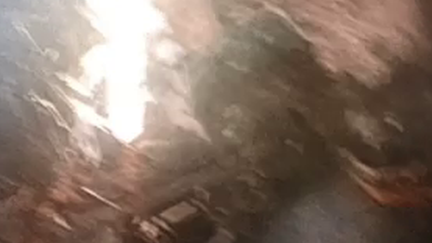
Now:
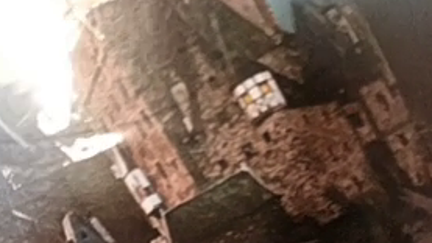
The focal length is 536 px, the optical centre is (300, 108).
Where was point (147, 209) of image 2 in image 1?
moved
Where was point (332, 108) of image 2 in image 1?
moved
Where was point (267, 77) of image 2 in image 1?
moved
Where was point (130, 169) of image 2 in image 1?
moved
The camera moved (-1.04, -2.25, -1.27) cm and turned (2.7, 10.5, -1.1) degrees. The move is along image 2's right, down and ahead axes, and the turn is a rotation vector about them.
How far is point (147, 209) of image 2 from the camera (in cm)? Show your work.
Match in image 1: it moved, so can't triangulate
Estimated depth ≈ 8.1 cm
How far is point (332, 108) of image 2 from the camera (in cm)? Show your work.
Match in image 1: it moved, so can't triangulate
Estimated depth ≈ 8.4 cm
